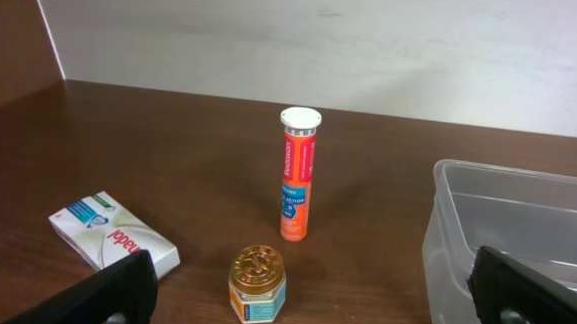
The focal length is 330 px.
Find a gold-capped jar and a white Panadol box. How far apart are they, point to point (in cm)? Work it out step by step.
Gold-capped jar: pixel (257, 272), depth ≈ 23.8 cm
White Panadol box: pixel (96, 224), depth ≈ 29.3 cm
Gap in the image plane ≈ 15.8 cm
Depth gap = 29.3 - 23.8 = 5.5 cm
Straight-line distance = √(gap in the image plane² + depth gap²) = √(15.8² + 5.5²) = 16.7 cm
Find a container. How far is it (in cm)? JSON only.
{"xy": [299, 118], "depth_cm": 27.7}
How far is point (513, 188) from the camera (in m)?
0.307
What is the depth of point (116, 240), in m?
0.279
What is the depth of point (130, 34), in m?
0.604
